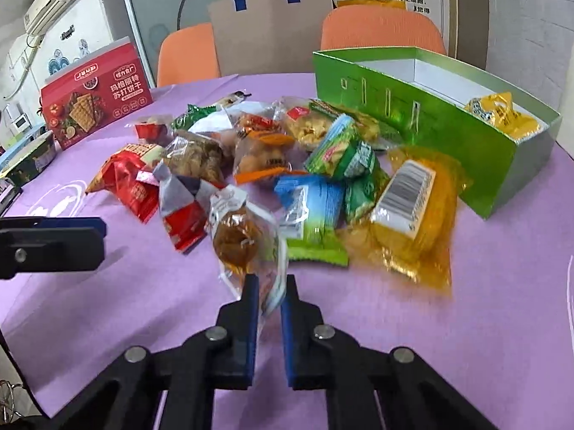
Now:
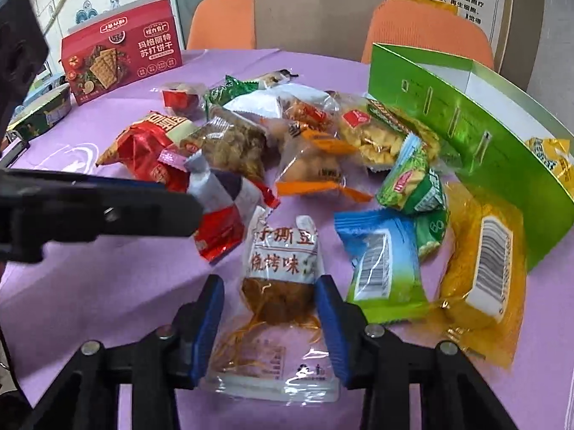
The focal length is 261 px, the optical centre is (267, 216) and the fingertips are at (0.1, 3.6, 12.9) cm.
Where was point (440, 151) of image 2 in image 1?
[380, 131]
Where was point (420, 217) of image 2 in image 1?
[354, 183]
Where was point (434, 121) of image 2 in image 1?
[374, 109]
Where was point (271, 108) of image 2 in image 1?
[225, 125]
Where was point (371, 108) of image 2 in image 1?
[313, 105]
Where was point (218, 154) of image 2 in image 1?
[182, 167]
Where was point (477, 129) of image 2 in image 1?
[410, 104]
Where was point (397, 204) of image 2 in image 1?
[326, 172]
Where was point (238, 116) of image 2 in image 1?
[197, 134]
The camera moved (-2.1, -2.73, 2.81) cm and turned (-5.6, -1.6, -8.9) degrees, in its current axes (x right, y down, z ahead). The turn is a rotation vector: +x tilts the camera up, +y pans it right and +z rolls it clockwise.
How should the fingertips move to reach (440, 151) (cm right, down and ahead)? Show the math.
Match in image 1: (380, 131)
Lens distortion: too large to triangulate
Estimated depth ≈ 16.5 cm
Right of the camera ≈ 13.4 cm
Down from the camera ≈ -5.0 cm
Offset = (right, down, depth) - fingertips = (13.4, -5.0, 16.5) - (0.1, 3.6, 12.9) = (13.3, -8.6, 3.6) cm
Between the fingers? no
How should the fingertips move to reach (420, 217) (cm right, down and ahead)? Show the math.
Match in image 1: (354, 183)
Lens distortion: too large to triangulate
Estimated depth ≈ 12.6 cm
Right of the camera ≈ 8.4 cm
Down from the camera ≈ 0.0 cm
Offset = (right, down, depth) - fingertips = (8.4, 0.0, 12.6) - (0.1, 3.6, 12.9) = (8.3, -3.6, -0.3) cm
Between the fingers? no
